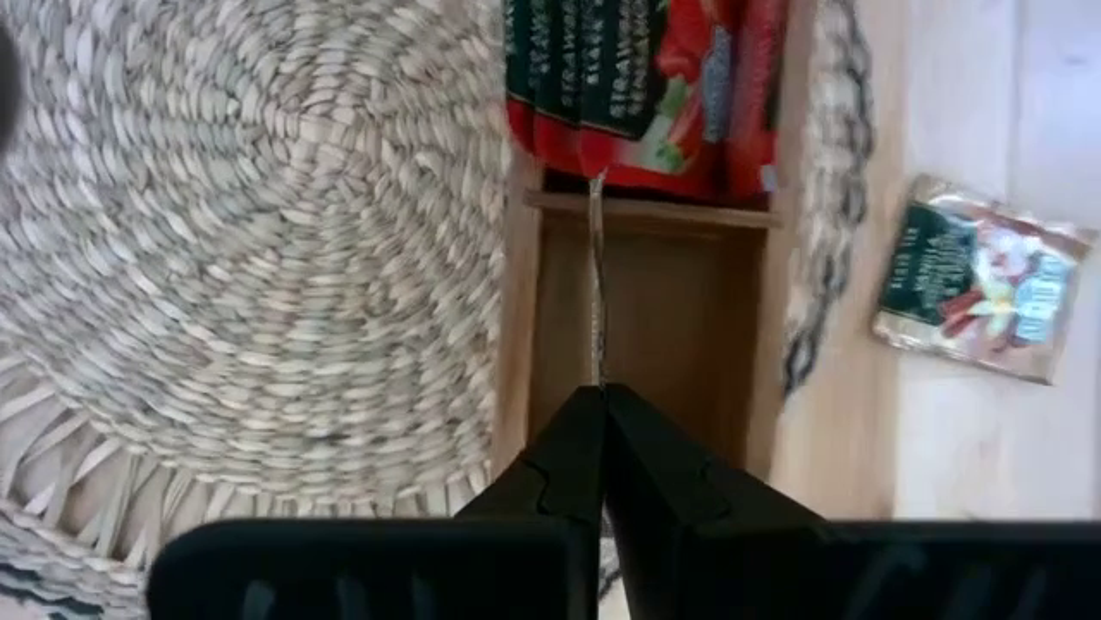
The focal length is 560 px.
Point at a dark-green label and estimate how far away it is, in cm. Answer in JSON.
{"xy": [931, 276], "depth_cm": 20.9}
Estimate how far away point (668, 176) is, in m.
0.141
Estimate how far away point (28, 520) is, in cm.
18.3
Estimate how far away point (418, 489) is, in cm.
19.7
